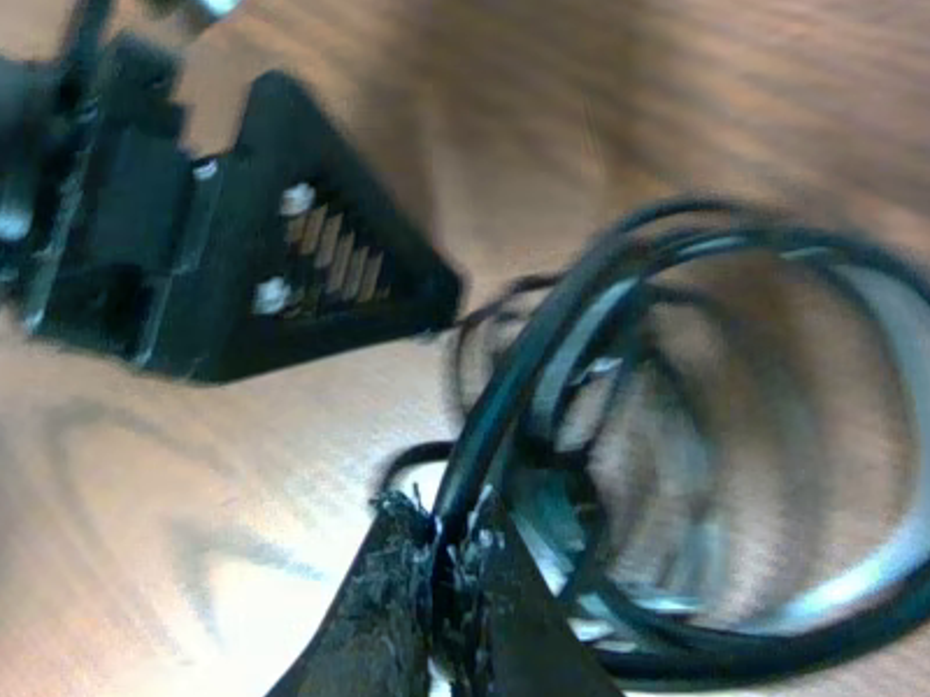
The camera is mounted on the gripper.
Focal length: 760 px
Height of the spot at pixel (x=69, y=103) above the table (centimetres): 17
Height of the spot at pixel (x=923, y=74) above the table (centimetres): 0
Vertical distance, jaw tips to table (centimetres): 19
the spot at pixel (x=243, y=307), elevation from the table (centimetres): 16
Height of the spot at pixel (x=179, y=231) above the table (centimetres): 17
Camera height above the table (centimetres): 28
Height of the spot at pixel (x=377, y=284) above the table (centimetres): 12
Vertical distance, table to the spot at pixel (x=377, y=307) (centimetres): 12
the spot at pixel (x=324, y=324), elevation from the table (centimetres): 14
